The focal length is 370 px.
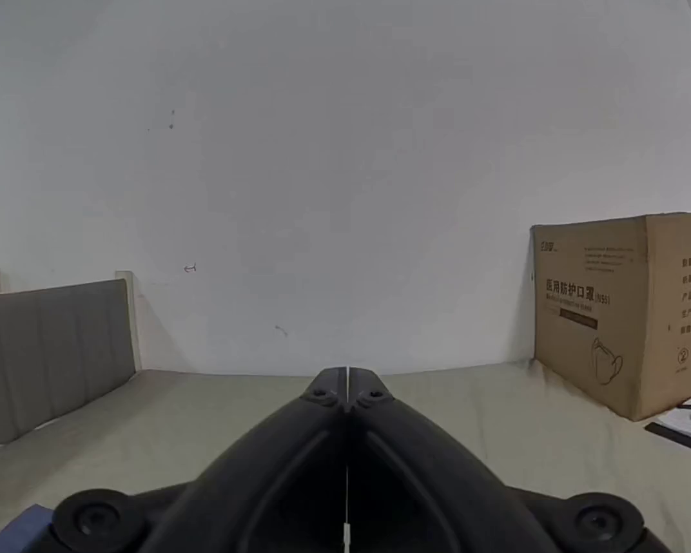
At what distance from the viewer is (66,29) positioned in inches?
46.49

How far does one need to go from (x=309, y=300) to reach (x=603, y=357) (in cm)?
94.3

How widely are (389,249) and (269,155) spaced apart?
54.1 cm

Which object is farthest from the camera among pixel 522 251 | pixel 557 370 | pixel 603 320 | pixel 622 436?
pixel 522 251

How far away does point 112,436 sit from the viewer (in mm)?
758

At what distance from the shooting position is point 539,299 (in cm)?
121.5

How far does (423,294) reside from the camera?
4.161 feet

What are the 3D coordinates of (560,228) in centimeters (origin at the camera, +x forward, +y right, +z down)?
(103.2, 68.4, -13.1)

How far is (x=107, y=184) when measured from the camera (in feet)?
4.097

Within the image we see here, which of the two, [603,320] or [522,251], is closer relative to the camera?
[603,320]

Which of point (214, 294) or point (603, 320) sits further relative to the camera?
point (214, 294)

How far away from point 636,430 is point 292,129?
4.510 feet

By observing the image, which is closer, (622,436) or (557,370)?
(622,436)

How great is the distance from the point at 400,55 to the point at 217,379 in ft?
4.496

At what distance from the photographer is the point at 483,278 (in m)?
1.260

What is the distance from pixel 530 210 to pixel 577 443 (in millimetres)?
864

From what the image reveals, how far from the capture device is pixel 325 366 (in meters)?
1.296

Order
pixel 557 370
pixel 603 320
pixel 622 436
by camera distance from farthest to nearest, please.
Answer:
pixel 557 370 → pixel 603 320 → pixel 622 436

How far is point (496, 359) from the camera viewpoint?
128.4cm

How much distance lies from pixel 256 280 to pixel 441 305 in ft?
2.144

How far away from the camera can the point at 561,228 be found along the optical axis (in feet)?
3.363

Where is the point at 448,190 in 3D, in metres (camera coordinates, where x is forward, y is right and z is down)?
(1.234, 0.367, -0.297)

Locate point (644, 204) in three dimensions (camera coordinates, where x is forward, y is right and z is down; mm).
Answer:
(1214, 1288, -251)
